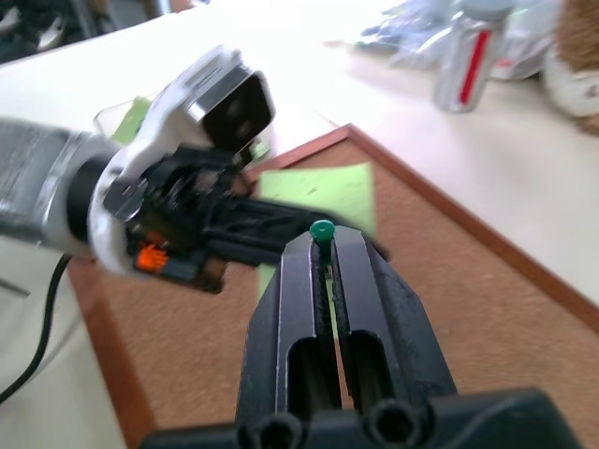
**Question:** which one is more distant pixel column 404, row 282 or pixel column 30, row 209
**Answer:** Pixel column 30, row 209.

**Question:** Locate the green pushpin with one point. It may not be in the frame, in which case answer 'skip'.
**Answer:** column 322, row 228

